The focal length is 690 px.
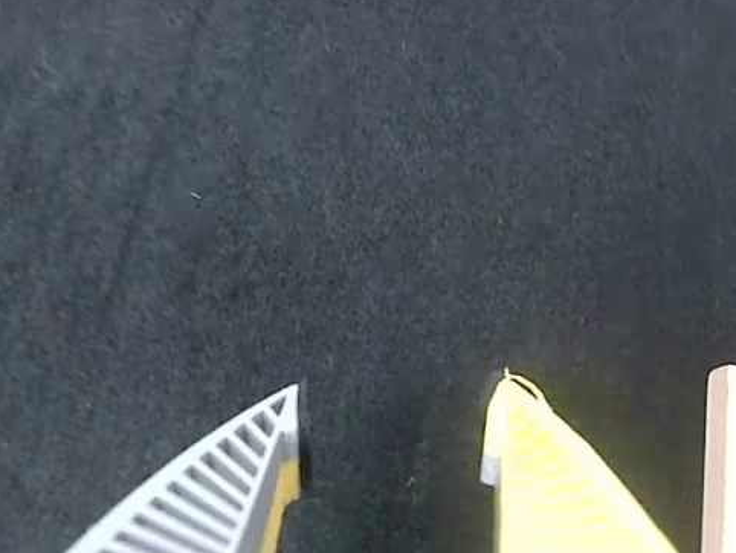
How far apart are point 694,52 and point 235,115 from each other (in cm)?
13.6

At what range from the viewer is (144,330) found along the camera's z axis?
16.8cm

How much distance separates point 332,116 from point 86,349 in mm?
90

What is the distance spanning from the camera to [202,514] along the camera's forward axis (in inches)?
3.71

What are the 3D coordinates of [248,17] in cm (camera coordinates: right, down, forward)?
(-3.5, -7.5, 20.4)

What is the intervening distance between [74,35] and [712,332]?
0.19m

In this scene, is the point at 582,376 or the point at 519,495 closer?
the point at 519,495

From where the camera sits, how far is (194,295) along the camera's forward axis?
17.3 centimetres

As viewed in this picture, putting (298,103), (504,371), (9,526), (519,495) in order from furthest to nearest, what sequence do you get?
(298,103)
(504,371)
(9,526)
(519,495)

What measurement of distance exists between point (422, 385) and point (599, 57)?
0.11 m

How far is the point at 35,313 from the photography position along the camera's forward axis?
6.57 inches

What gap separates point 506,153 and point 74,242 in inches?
4.62

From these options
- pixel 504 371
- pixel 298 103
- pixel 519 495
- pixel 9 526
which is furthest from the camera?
pixel 298 103

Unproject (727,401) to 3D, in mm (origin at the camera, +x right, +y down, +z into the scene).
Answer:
(85, 30, 168)

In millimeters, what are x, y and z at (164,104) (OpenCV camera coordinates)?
(-56, -47, 191)

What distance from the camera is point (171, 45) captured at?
19.8cm

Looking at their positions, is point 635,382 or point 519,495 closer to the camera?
point 519,495

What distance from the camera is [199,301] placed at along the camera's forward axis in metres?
0.17

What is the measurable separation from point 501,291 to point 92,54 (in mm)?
130

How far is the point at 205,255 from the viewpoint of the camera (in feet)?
0.58

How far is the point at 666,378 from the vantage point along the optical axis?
0.18 m

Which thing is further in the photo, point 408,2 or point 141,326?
point 408,2

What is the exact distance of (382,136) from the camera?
0.636ft
